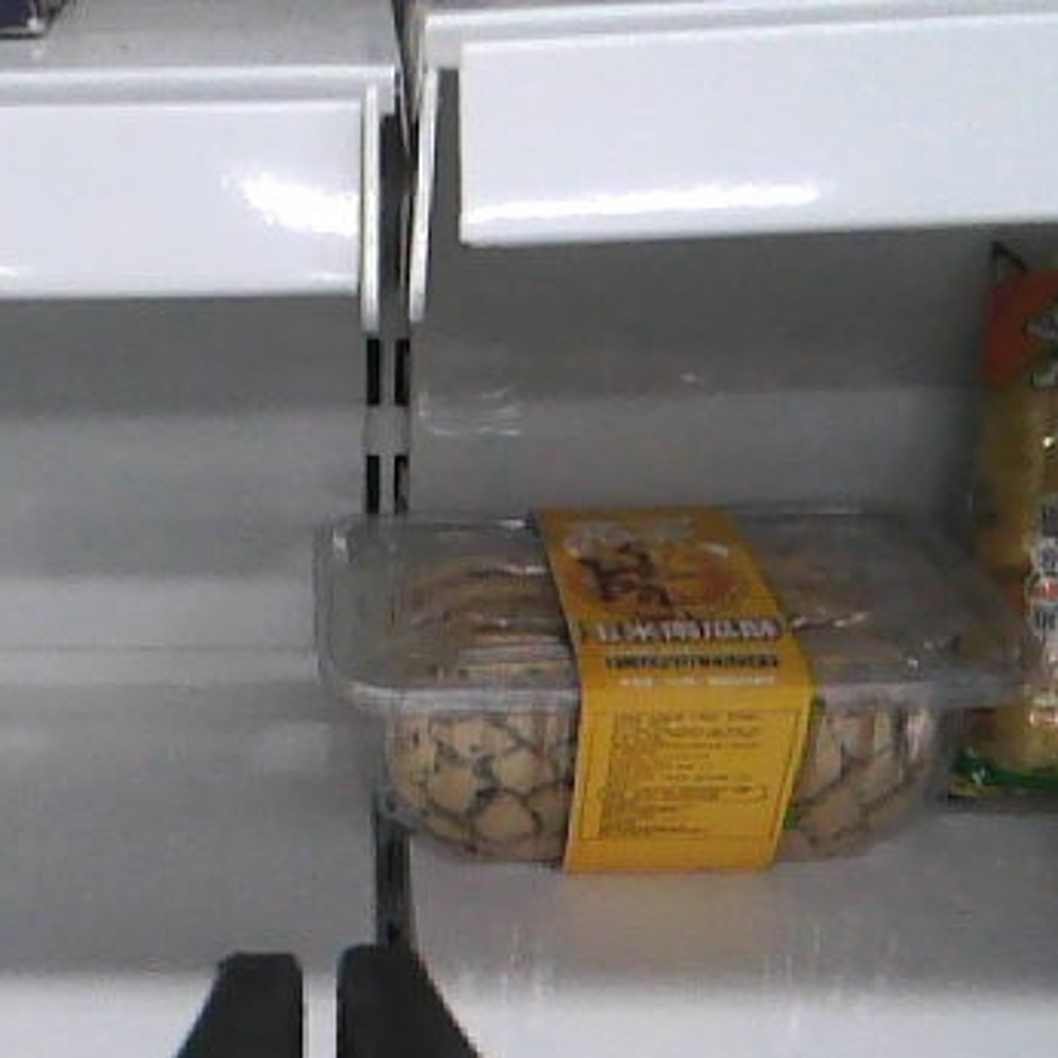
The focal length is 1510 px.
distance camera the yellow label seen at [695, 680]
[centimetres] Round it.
49 centimetres
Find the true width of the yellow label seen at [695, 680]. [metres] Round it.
0.07 metres
